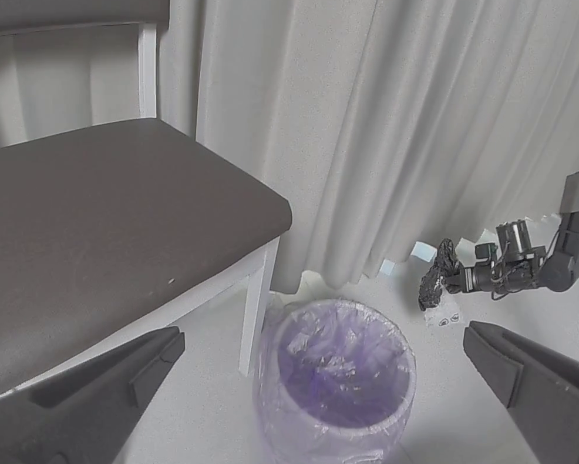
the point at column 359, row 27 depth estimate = 410 mm
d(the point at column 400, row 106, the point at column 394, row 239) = 484 mm
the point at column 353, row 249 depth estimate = 771 mm
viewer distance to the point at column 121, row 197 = 323 mm
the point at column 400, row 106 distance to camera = 525 mm
